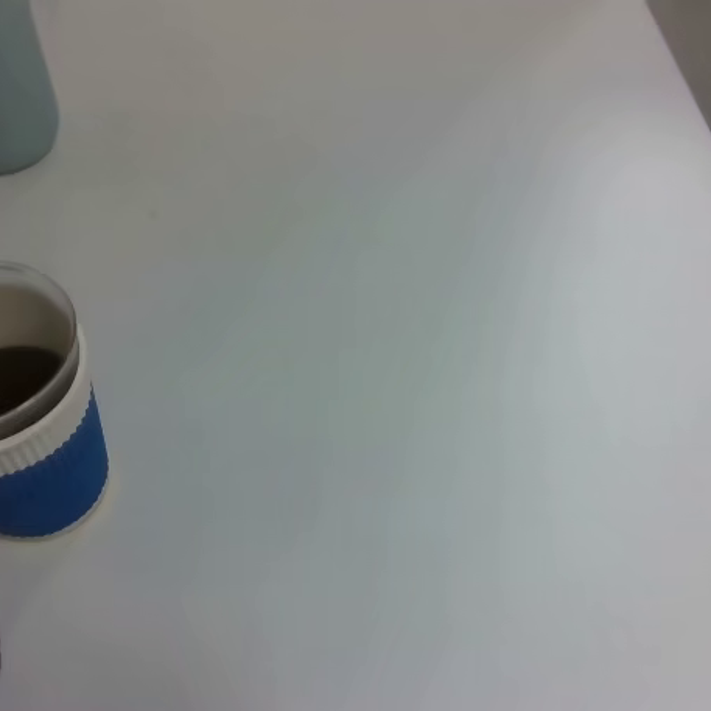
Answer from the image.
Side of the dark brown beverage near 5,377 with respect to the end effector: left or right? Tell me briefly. I'm going with left.
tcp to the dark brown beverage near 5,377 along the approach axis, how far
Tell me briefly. Roughly 0.215 m ahead of the tips.
